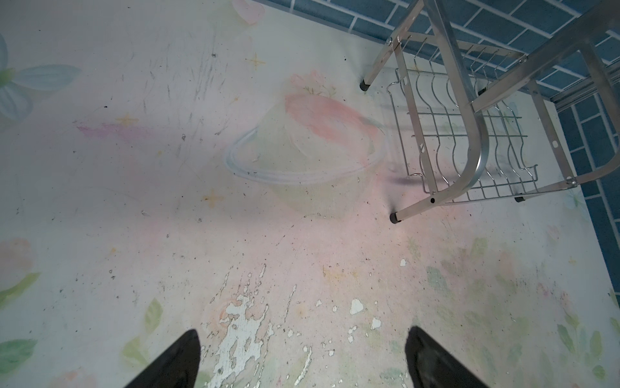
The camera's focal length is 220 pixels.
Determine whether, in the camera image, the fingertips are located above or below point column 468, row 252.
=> below
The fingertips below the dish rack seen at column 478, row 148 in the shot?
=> yes
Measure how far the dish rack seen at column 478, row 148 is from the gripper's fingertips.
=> 23.6 cm
